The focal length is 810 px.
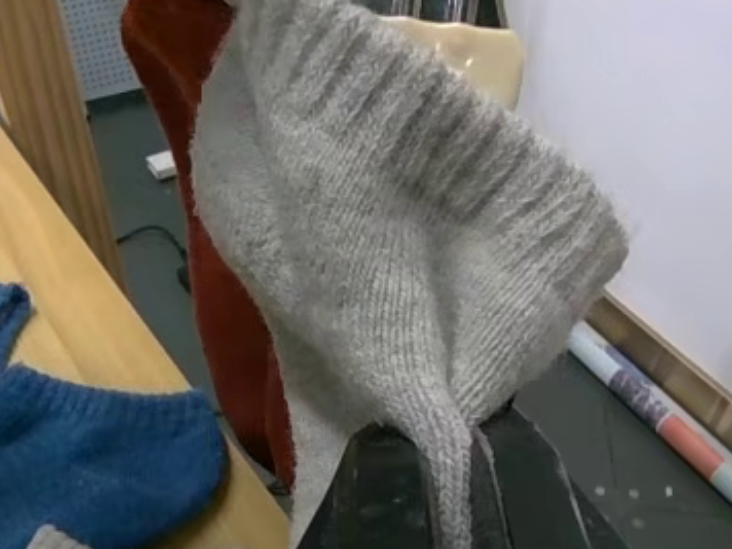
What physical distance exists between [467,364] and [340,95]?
31mm

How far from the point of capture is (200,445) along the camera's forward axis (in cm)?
27.4

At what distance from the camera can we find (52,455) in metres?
0.27

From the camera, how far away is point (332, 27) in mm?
84

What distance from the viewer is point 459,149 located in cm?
8.5

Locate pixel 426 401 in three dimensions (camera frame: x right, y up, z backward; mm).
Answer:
(6, -13, -80)

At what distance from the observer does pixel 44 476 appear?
10.38 inches

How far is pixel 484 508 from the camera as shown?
0.07 m

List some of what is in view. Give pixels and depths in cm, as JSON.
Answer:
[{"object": "cuff", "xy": [424, 118], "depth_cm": 8.4}]

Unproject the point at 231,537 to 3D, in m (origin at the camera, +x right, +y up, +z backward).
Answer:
(-0.044, -0.086, -0.254)

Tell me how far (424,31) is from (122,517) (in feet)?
0.70

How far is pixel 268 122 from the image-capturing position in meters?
0.09

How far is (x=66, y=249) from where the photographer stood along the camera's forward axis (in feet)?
1.23

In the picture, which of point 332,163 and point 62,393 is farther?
point 62,393

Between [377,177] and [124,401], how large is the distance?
21.7 cm

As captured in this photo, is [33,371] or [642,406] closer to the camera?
[33,371]

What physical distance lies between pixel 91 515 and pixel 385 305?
20.4 cm

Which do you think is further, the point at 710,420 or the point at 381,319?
the point at 710,420
